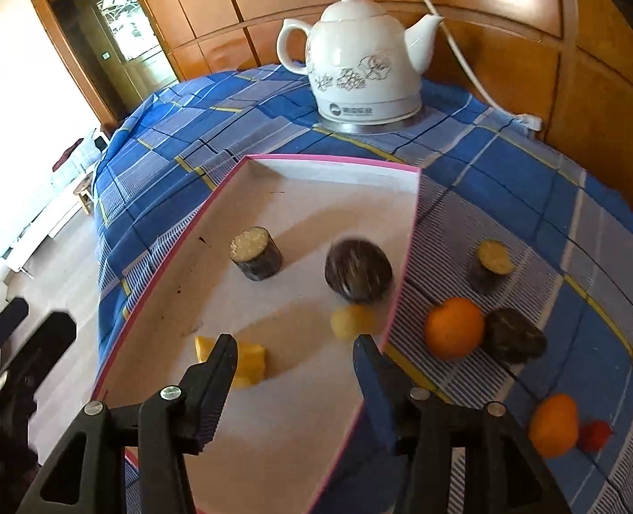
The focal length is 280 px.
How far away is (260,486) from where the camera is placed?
12.5 cm

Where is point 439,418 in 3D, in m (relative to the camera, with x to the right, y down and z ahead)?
(0.036, 0.045, 0.063)

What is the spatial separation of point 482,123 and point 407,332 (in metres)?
0.322

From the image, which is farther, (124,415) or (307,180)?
(307,180)

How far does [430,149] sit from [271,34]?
57.7 cm

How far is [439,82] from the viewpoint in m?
0.365

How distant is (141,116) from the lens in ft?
2.064

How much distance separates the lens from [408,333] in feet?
0.567

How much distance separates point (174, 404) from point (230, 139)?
38.8 cm

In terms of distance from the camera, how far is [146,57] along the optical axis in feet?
8.567

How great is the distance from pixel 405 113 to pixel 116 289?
412mm

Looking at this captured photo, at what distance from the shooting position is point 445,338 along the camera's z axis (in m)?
0.139

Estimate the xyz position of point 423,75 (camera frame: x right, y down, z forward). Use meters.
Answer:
(0.194, -0.319, 0.379)

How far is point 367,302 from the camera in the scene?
0.168 metres

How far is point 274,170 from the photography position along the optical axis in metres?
0.285

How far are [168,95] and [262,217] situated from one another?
73.3 centimetres

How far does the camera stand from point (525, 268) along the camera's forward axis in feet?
0.593

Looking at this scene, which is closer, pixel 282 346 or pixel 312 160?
pixel 282 346

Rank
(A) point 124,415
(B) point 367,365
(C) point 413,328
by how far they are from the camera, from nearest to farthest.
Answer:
1. (A) point 124,415
2. (B) point 367,365
3. (C) point 413,328

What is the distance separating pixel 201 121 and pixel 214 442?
56.2 centimetres

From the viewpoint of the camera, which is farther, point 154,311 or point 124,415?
point 154,311

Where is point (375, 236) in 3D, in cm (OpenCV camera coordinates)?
(4.8, -1.7, 21.9)

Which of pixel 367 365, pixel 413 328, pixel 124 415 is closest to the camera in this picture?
pixel 124 415
